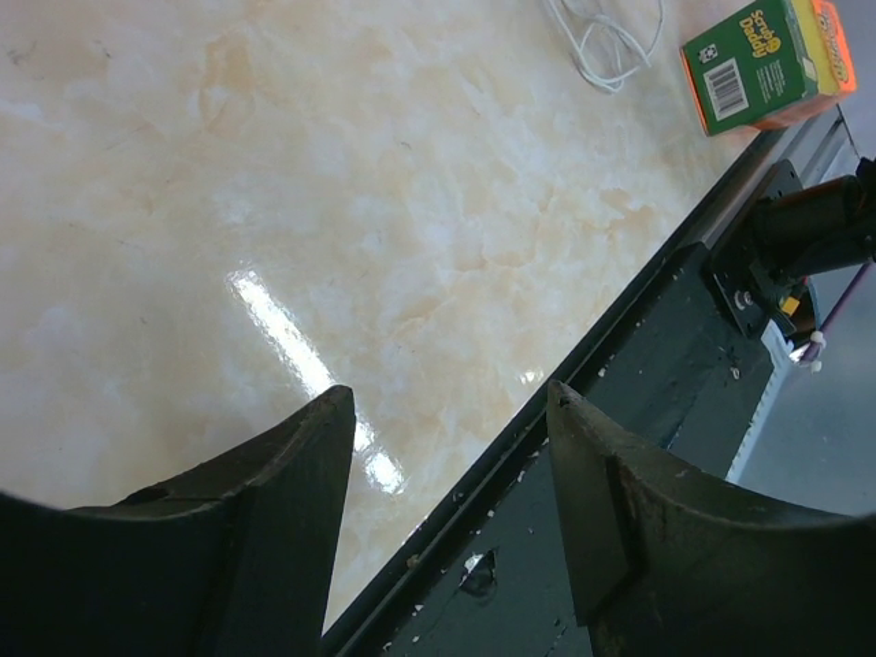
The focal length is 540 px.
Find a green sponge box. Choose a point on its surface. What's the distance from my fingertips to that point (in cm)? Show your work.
Where the fingertips would meet: at (448, 398), depth ≈ 14.9 cm
Green sponge box: at (771, 67), depth ≈ 35.2 cm
Forward = object depth − fingertip depth = 35.2 − 14.9 = 20.3 cm
Right of the fingertips ≈ 21.6 cm
Down from the fingertips ≈ -19.3 cm
Total distance = √(forward² + right² + down²) = √(20.3² + 21.6² + (-19.3)²) = 35.4 cm
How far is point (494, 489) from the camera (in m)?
0.229
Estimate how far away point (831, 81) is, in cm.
37.2
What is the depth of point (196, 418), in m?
0.164
